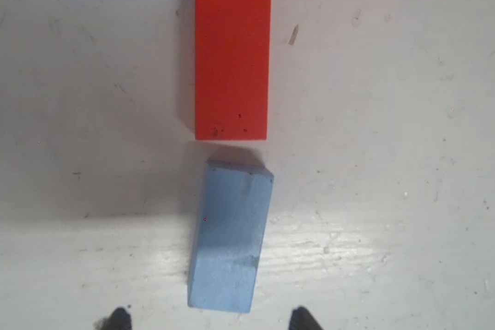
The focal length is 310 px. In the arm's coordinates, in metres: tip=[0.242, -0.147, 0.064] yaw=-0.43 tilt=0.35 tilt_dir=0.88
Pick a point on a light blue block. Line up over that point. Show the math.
Light blue block: at (230, 235)
Going straight down, the gripper lands at: (199, 258)
Gap right in the image ≈ 0.013 m
Gap up in the image ≈ 0.009 m
Image right, in the arm's axes = (cos(yaw), sin(yaw)) = (cos(-0.43), sin(-0.43)) = (0.909, -0.417)
Image up, in the arm's axes = (-sin(yaw), cos(yaw)) = (0.417, 0.909)
Move = gap right · image right + gap up · image up = 0.013 · (0.909, -0.417) + 0.009 · (0.417, 0.909) = (0.016, 0.003) m
Goal = tip + move = (0.242, -0.147) + (0.016, 0.003) = (0.258, -0.144) m
Length of the move = √(0.016² + 0.003²) = 0.016 m
Already lined up (within 0.02 m)? 0.016 < 0.02, so yes
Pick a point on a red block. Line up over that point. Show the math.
Red block: at (231, 55)
Going straight down, the gripper lands at: (199, 258)
Gap right in the image ≈ 0.013 m
Gap up in the image ≈ 0.080 m
Image right, in the arm's axes = (cos(yaw), sin(yaw)) = (cos(-0.43), sin(-0.43)) = (0.909, -0.417)
Image up, in the arm's axes = (-sin(yaw), cos(yaw)) = (0.417, 0.909)
Move = gap right · image right + gap up · image up = 0.013 · (0.909, -0.417) + 0.080 · (0.417, 0.909) = (0.045, 0.067) m
Goal = tip + move = (0.242, -0.147) + (0.045, 0.067) = (0.287, -0.080) m
Length of the move = √(0.045² + 0.067²) = 0.081 m
Already lined up (within 0.02 m)? 0.081 ≥ 0.02, so no
